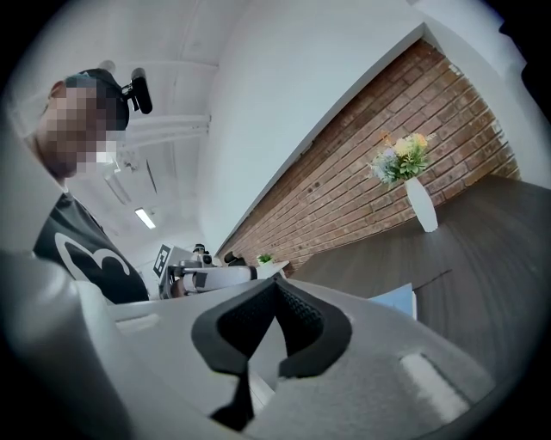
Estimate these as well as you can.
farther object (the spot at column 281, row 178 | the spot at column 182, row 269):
spot at column 281, row 178
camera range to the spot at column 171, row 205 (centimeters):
297
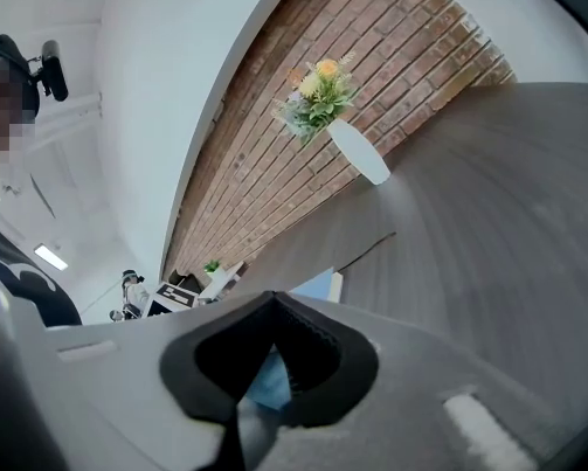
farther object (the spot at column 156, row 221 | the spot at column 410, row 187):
spot at column 156, row 221
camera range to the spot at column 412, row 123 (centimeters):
45
